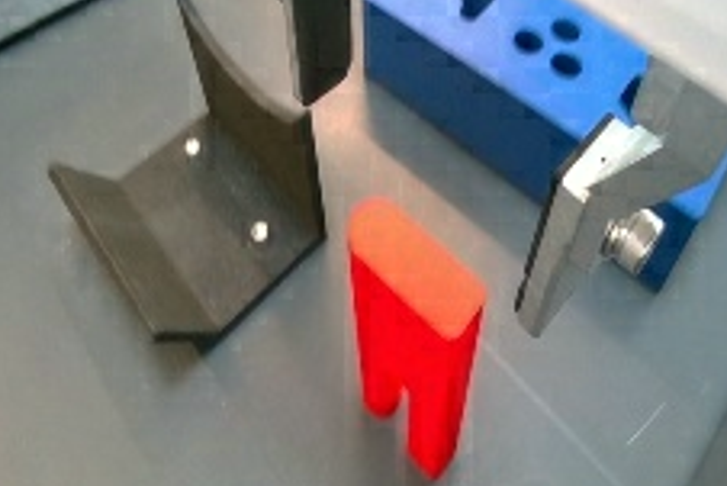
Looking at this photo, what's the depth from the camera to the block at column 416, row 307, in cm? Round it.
17
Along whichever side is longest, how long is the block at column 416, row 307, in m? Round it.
0.10
